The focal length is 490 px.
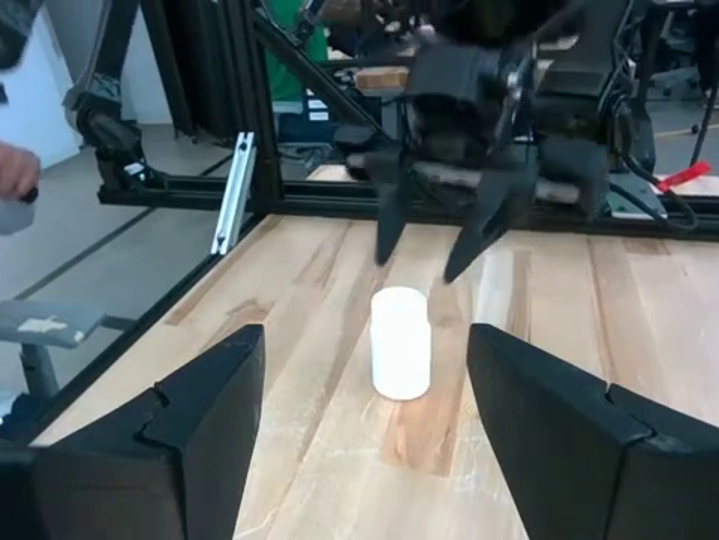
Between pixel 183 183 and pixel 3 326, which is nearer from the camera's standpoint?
pixel 183 183

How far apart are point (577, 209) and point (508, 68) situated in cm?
10.0

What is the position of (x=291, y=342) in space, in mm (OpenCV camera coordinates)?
(-56, 59, 398)

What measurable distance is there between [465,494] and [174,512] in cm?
25.1

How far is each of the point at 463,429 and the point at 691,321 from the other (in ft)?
0.713

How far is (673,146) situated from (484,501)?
3378mm

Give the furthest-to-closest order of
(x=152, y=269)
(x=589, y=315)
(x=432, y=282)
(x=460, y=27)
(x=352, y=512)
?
1. (x=152, y=269)
2. (x=432, y=282)
3. (x=589, y=315)
4. (x=460, y=27)
5. (x=352, y=512)

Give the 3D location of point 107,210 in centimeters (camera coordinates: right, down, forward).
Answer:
(-152.8, -35.8, 285.7)

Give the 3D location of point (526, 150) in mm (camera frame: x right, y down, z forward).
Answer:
(106, -76, 318)

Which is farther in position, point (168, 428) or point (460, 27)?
point (460, 27)

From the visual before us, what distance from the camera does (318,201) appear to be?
0.607m

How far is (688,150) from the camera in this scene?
2903 mm

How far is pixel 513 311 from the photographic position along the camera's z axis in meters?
0.418

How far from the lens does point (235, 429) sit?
0.081 m

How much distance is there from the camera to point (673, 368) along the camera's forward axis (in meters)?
0.351

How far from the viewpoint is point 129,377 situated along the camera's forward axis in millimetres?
371

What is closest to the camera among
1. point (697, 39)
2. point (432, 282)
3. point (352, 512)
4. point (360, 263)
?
point (352, 512)

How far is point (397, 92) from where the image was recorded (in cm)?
151.6

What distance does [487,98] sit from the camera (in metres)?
0.297

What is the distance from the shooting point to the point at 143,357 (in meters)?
0.390

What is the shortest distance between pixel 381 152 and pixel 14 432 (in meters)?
0.321

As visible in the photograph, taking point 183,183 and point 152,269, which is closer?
point 183,183

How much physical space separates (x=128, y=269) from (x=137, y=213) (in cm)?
69.5
